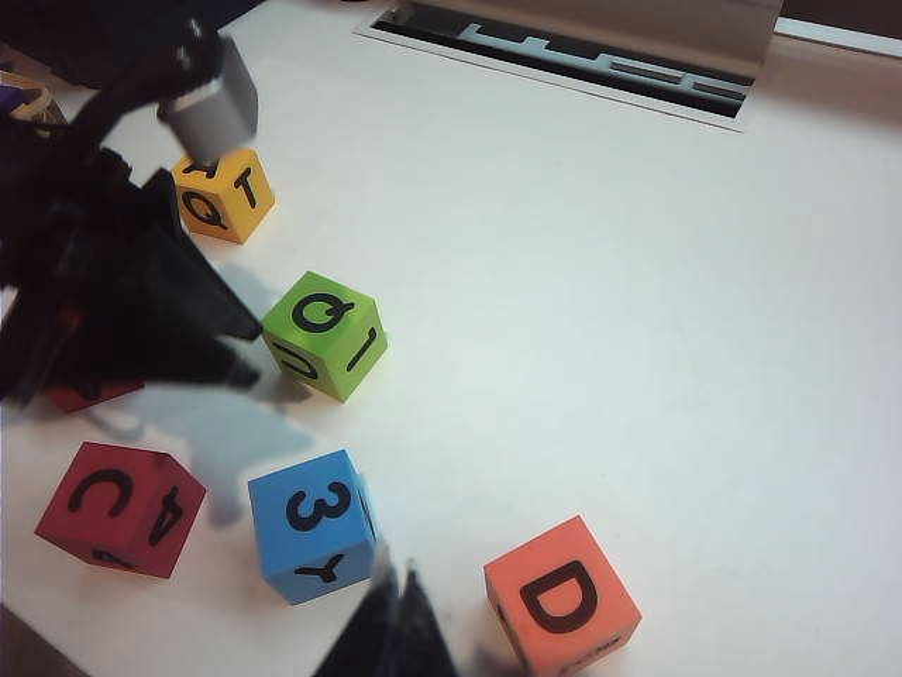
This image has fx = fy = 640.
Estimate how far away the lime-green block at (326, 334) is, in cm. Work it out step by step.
Real span ≈ 7.0 cm
Edges: (280, 300), (371, 367)
Span in pixels = √((371 - 280)² + (367 - 300)²) = 113 px
Distance from the camera = focal length · real span / span in pixels = 640 · 7.0 / 113 = 39.6 cm
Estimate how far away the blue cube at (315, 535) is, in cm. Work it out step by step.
Real span ≈ 6.7 cm
Edges: (293, 467), (334, 590)
Span in pixels = √((334 - 293)² + (590 - 467)²) = 130 px
Distance from the camera = focal length · real span / span in pixels = 640 · 6.7 / 130 = 33.0 cm
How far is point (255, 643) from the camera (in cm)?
32.3
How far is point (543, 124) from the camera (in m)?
0.552
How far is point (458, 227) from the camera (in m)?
0.487
